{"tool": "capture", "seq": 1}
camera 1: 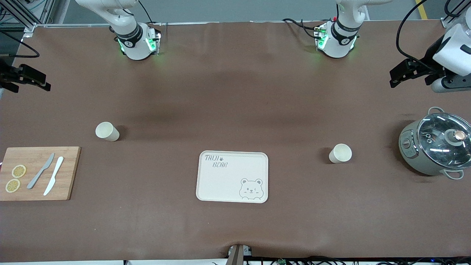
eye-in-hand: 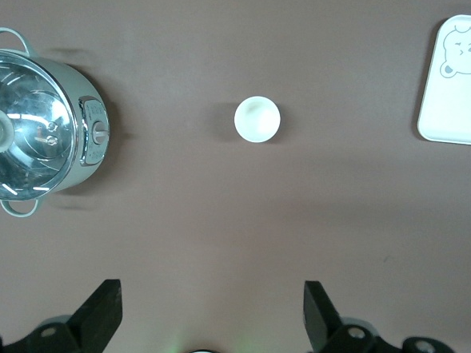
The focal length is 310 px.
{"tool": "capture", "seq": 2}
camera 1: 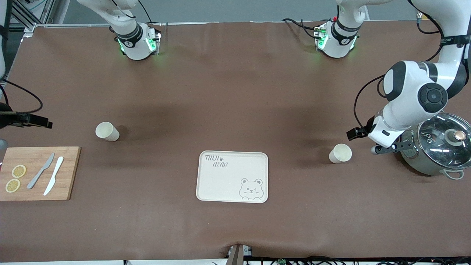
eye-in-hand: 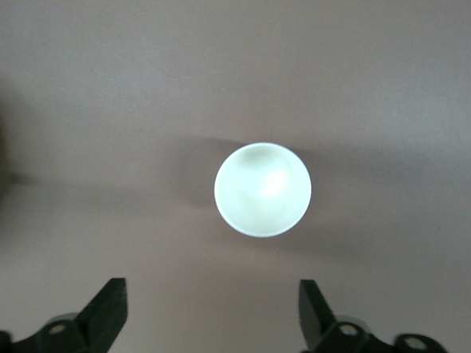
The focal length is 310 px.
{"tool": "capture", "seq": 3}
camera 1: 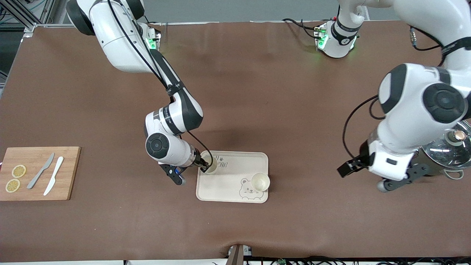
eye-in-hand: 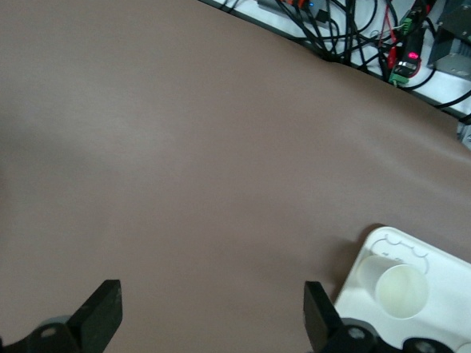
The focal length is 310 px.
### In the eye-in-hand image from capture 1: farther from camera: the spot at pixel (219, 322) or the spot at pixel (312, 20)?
the spot at pixel (219, 322)

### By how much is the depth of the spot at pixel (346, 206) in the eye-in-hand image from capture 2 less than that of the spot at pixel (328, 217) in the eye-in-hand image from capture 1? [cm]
30.3 centimetres

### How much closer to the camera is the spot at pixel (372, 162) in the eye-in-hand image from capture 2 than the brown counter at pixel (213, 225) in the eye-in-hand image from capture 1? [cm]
32.7 centimetres

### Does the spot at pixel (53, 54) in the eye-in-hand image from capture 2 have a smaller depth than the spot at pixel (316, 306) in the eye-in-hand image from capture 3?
no

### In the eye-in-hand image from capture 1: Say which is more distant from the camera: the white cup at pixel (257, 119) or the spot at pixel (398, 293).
the spot at pixel (398, 293)

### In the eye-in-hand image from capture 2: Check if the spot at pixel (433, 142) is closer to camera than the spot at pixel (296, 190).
no

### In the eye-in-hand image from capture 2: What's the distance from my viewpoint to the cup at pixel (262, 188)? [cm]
30.7 centimetres

